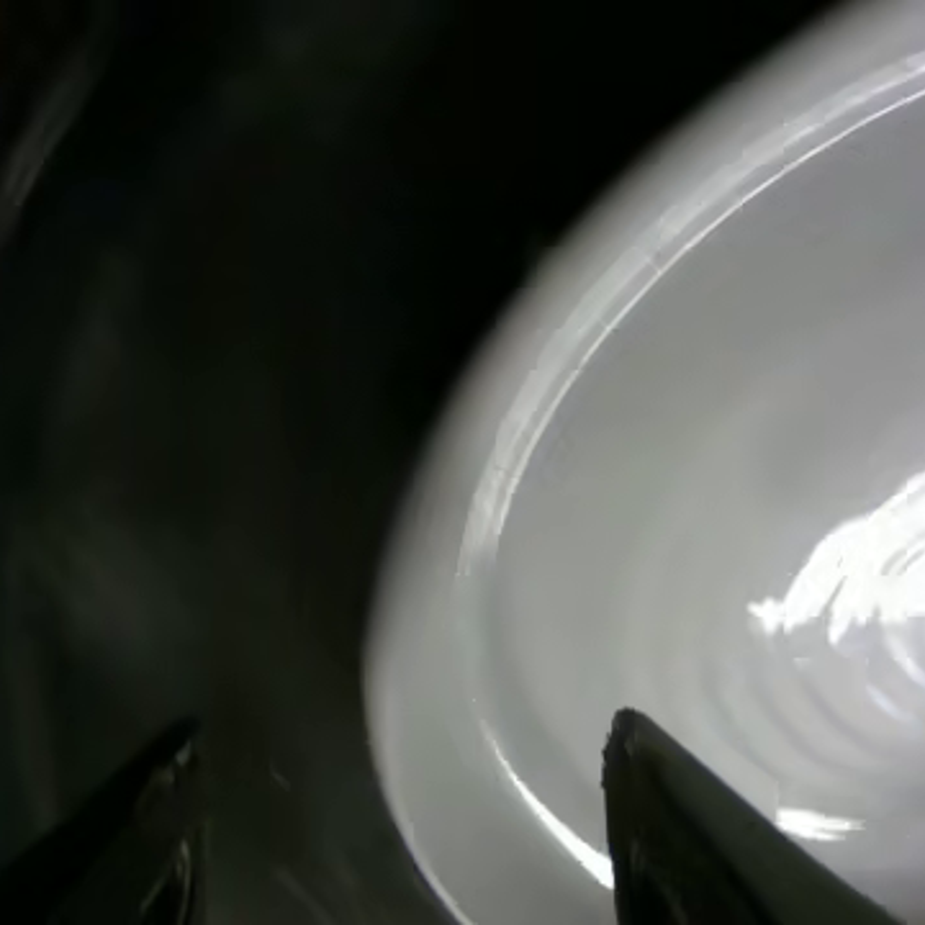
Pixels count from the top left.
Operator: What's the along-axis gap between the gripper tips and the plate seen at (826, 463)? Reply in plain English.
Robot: The along-axis distance from the fingertips to the plate seen at (826, 463) works out to 3.4cm.
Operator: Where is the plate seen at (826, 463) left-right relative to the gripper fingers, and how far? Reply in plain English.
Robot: Centering the tool tip on the plate seen at (826, 463) calls for a sideways translation of 5.8cm right.
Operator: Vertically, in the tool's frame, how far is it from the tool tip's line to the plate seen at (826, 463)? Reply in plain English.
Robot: Relative to where the jaws point in the wrist view, the plate seen at (826, 463) is 2.1cm up.
